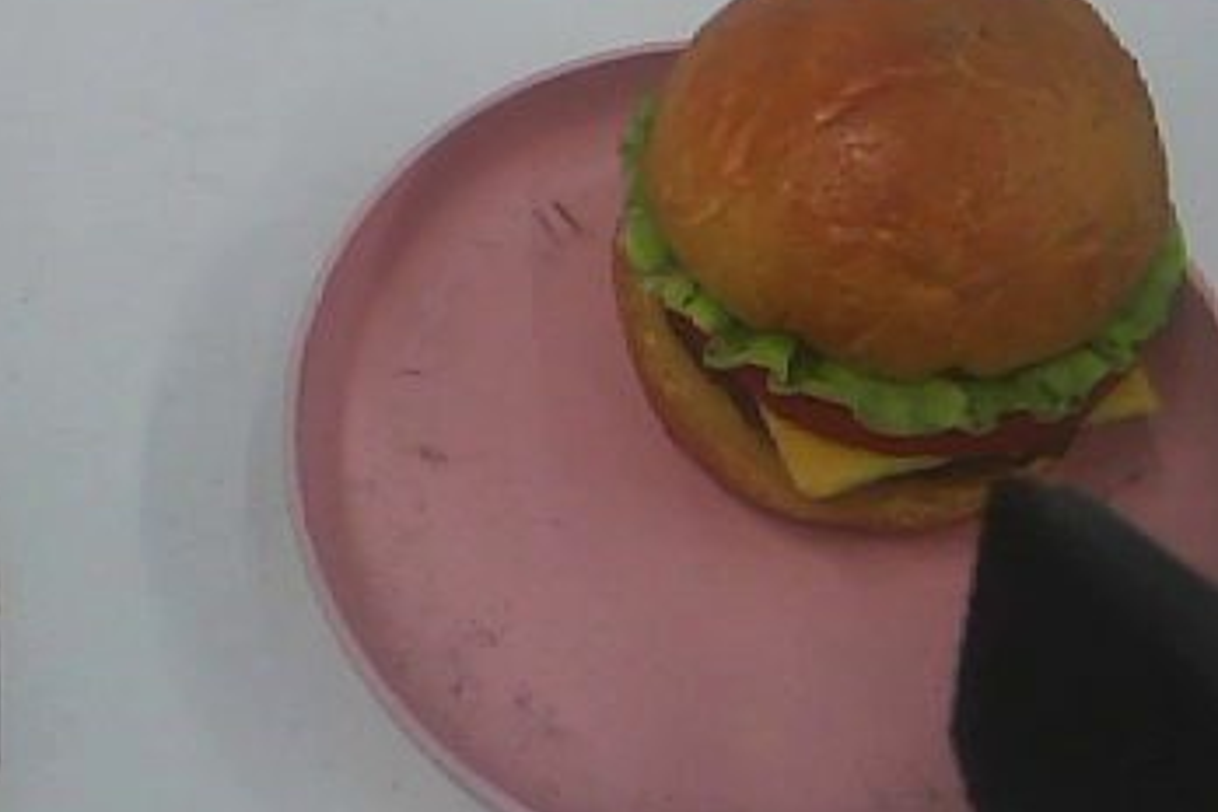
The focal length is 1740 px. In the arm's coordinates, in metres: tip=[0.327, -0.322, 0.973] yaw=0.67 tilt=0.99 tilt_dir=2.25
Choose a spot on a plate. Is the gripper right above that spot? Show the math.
Plate: pixel (477, 544)
Spot straight below the gripper: below the image
Error right in the image ≈ 0.006 m
Error up in the image ≈ 0.110 m
Image right, in the arm's axes = (cos(yaw), sin(yaw)) = (cos(0.67), sin(0.67)) = (0.784, 0.621)
Image up, in the arm's axes = (-sin(yaw), cos(yaw)) = (-0.621, 0.784)
Move = error right · image right + error up · image up = 0.006 · (0.784, 0.621) + 0.110 · (-0.621, 0.784) = (-0.064, 0.090) m
Target = tip + move = (0.327, -0.322) + (-0.064, 0.090) = (0.263, -0.232) m
Length of the move = √((-0.064)² + 0.090²) = 0.110 m
Lined up (within 0.02 m)? 0.110 ≥ 0.02, so no
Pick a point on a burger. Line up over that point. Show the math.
Burger: pixel (904, 229)
Spot straight below the gripper: below the image
Error right in the image ≈ 0.083 m
Error up in the image ≈ 0.134 m
Image right, in the arm's axes = (cos(yaw), sin(yaw)) = (cos(0.67), sin(0.67)) = (0.784, 0.621)
Image up, in the arm's axes = (-sin(yaw), cos(yaw)) = (-0.621, 0.784)
Move = error right · image right + error up · image up = 0.083 · (0.784, 0.621) + 0.134 · (-0.621, 0.784) = (-0.018, 0.157) m
Target = tip + move = (0.327, -0.322) + (-0.018, 0.157) = (0.309, -0.165) m
Length of the move = √((-0.018)² + 0.157²) = 0.158 m
Lined up before the move (within 0.02 m)? 0.158 ≥ 0.02, so no
